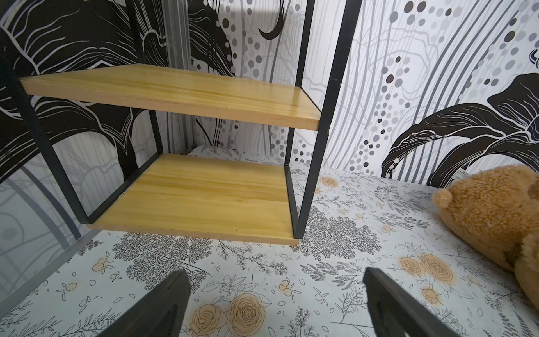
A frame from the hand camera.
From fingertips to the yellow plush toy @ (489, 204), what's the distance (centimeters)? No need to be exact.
Around 37 centimeters to the yellow plush toy @ (489, 204).

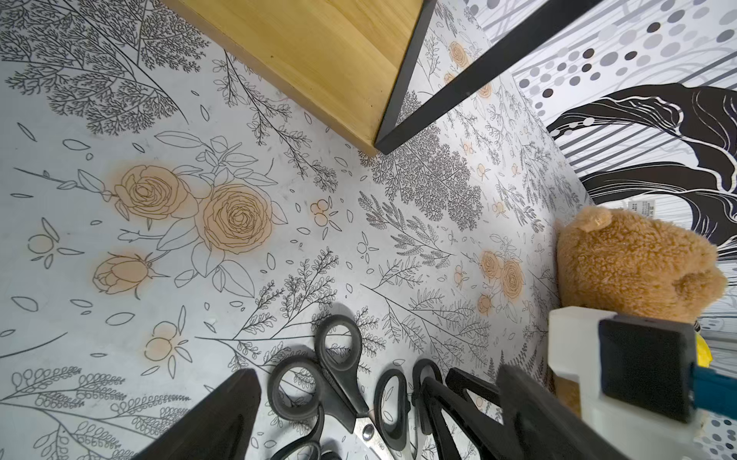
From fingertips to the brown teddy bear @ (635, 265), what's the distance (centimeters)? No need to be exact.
Around 32 centimeters to the brown teddy bear @ (635, 265).

